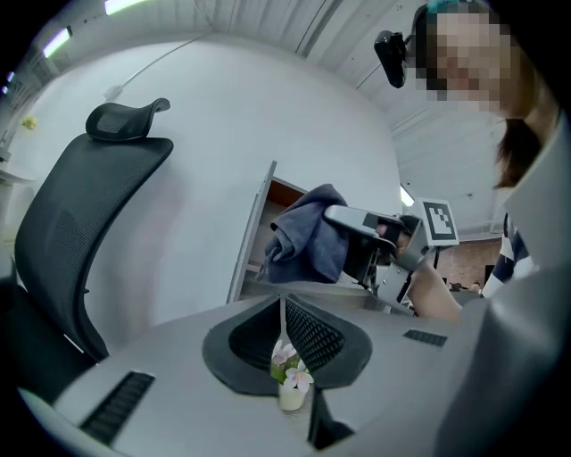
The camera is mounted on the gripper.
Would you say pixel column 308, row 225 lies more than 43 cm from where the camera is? no
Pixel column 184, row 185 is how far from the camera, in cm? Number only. 36.1
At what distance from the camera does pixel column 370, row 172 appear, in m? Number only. 0.695
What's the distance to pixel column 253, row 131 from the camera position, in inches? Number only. 18.3
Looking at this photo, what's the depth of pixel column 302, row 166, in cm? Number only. 51.9
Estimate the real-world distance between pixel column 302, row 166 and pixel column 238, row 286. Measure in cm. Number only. 48.6
